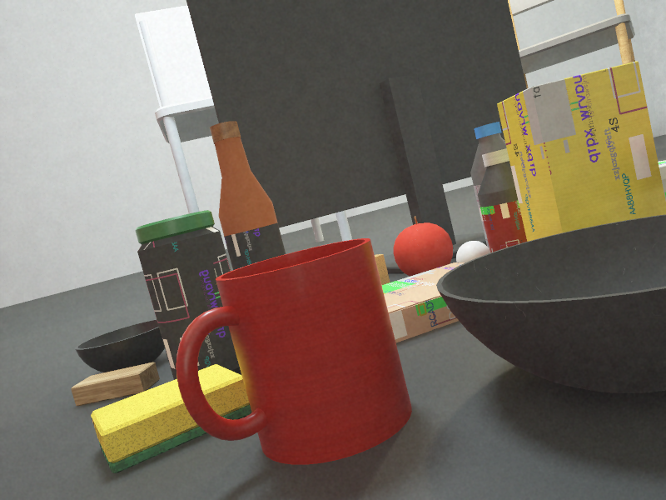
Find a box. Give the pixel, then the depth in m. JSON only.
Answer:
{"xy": [583, 152], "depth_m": 0.429}

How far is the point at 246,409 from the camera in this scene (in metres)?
0.359

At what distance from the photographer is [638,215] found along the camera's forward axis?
0.437m

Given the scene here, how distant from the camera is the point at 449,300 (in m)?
0.278

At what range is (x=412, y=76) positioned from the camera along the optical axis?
832mm

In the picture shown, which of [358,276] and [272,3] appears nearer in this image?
[358,276]

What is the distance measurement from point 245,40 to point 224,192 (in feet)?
0.899

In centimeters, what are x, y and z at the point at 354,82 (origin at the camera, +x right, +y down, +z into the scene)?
(3.2, -25.0, 81.4)

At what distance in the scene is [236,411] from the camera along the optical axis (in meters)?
0.356

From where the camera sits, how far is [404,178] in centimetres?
84.1

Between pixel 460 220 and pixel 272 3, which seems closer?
pixel 272 3

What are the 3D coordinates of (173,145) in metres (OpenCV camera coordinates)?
(-0.406, -0.266, 1.383)

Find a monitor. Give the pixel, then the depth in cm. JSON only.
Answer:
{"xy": [359, 97], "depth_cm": 81.7}

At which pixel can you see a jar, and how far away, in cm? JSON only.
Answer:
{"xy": [186, 282], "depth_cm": 44.5}

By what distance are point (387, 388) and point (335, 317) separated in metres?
0.049

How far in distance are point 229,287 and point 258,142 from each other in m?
0.496

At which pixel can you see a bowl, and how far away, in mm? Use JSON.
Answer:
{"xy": [123, 349], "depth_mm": 554}

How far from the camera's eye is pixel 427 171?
83.9cm

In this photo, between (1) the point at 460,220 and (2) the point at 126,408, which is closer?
(2) the point at 126,408

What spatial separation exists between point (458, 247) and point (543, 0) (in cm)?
172.5

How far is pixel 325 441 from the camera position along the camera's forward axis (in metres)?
0.266
